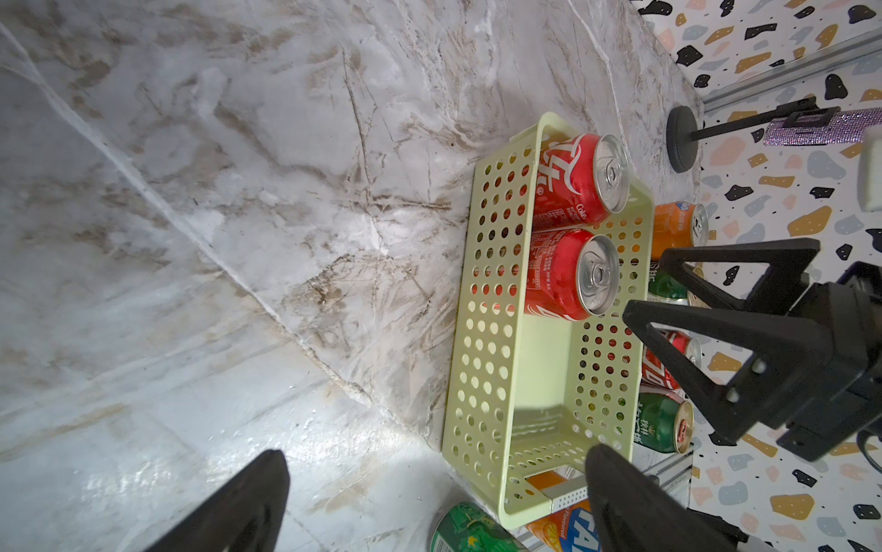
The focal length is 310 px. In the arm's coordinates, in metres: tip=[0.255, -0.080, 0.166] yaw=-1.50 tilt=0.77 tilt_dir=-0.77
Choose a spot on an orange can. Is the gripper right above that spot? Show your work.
Orange can: pixel (681, 219)
Going straight down, the gripper lands at: (308, 365)
Gap right in the picture ≈ 0.362 m
Gap up in the picture ≈ 0.122 m
Picture right, in the arm's axes = (cos(yaw), sin(yaw)) = (cos(-1.50), sin(-1.50)) = (0.071, -0.997)
Picture up, in the arm's axes = (-sin(yaw), cos(yaw)) = (0.997, 0.071)
Move = gap right × picture right + gap up × picture up = 0.362 × (0.071, -0.997) + 0.122 × (0.997, 0.071) = (0.147, -0.352) m
Goal = tip + move = (0.255, -0.080) + (0.147, -0.352) = (0.402, -0.432) m
Length of the move = √(0.147² + (-0.352)²) = 0.381 m
Lined up (within 0.02 m)? 0.381 ≥ 0.02, so no
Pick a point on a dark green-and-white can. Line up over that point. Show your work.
Dark green-and-white can: pixel (466, 531)
Going straight down, the gripper lands at: (308, 365)
Gap right in the picture ≈ 0.126 m
Gap up in the picture ≈ -0.148 m
Picture right, in the arm's axes = (cos(yaw), sin(yaw)) = (cos(-1.50), sin(-1.50)) = (0.071, -0.997)
Picture up, in the arm's axes = (-sin(yaw), cos(yaw)) = (0.997, 0.071)
Move = gap right × picture right + gap up × picture up = 0.126 × (0.071, -0.997) + (-0.148) × (0.997, 0.071) = (-0.139, -0.136) m
Goal = tip + move = (0.255, -0.080) + (-0.139, -0.136) = (0.116, -0.216) m
Length of the move = √((-0.139)² + (-0.136)²) = 0.194 m
Lined up before the move (within 0.02 m)? 0.194 ≥ 0.02, so no
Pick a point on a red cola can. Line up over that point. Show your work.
Red cola can: pixel (574, 257)
Going straight down, the gripper lands at: (308, 365)
Gap right in the picture ≈ 0.145 m
Gap up in the picture ≈ 0.070 m
Picture right, in the arm's axes = (cos(yaw), sin(yaw)) = (cos(-1.50), sin(-1.50)) = (0.071, -0.997)
Picture up, in the arm's axes = (-sin(yaw), cos(yaw)) = (0.997, 0.071)
Move = gap right × picture right + gap up × picture up = 0.145 × (0.071, -0.997) + 0.070 × (0.997, 0.071) = (0.080, -0.140) m
Goal = tip + move = (0.255, -0.080) + (0.080, -0.140) = (0.335, -0.220) m
Length of the move = √(0.080² + (-0.140)²) = 0.161 m
Lined up before the move (within 0.02 m)? 0.161 ≥ 0.02, so no
